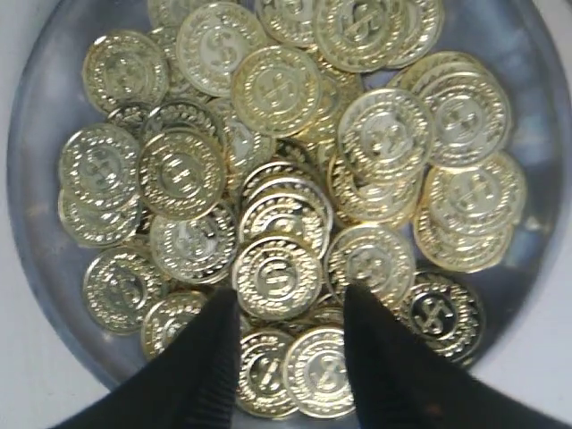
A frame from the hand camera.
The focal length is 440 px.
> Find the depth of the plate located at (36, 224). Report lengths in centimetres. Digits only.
17.3
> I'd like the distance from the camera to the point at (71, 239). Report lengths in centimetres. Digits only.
17.4
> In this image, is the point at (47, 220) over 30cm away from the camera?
no
